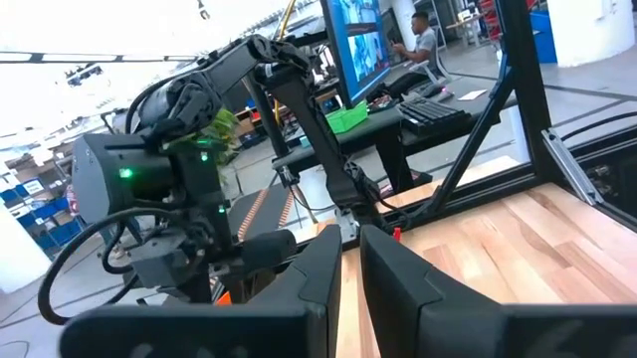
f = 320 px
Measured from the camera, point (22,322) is 3.41m away.
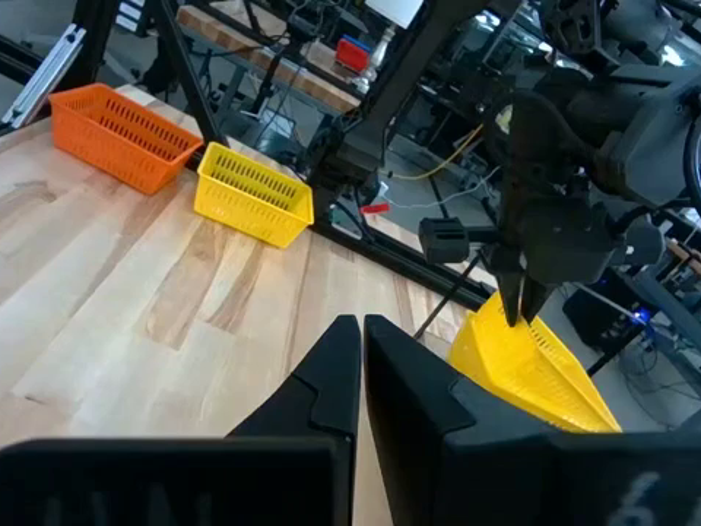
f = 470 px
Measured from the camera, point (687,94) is 0.27m away.
